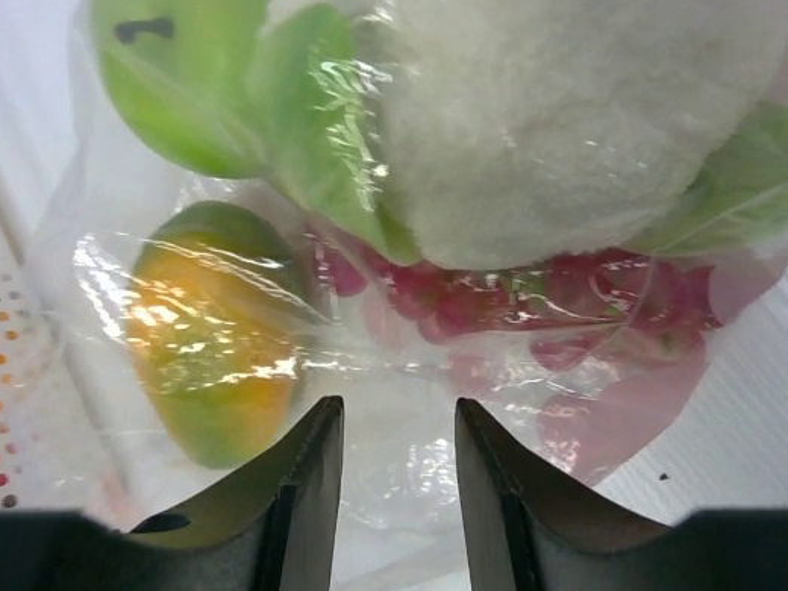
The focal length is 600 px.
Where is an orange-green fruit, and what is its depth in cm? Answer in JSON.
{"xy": [218, 284], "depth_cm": 19.7}
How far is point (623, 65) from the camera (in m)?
0.11
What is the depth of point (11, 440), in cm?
29.7
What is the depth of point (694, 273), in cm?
15.7
